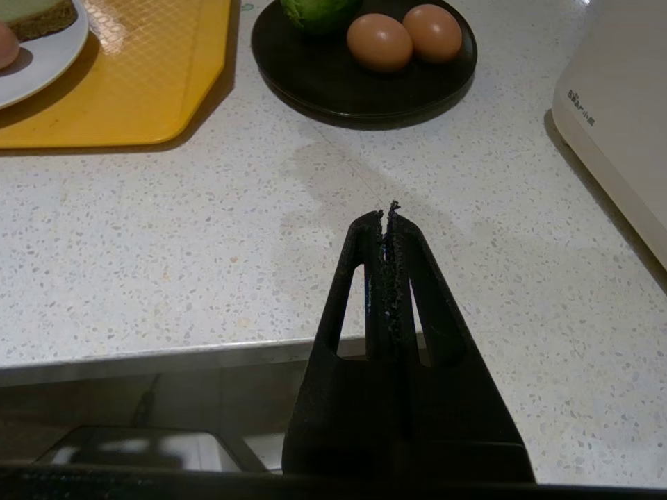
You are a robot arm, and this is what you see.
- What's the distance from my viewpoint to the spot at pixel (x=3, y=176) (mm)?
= 343
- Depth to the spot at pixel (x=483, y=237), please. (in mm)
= 331
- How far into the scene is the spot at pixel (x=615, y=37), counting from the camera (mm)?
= 292
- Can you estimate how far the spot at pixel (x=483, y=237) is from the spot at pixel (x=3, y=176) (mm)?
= 364
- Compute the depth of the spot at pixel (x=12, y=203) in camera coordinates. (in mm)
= 330
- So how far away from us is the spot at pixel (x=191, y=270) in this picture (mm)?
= 307
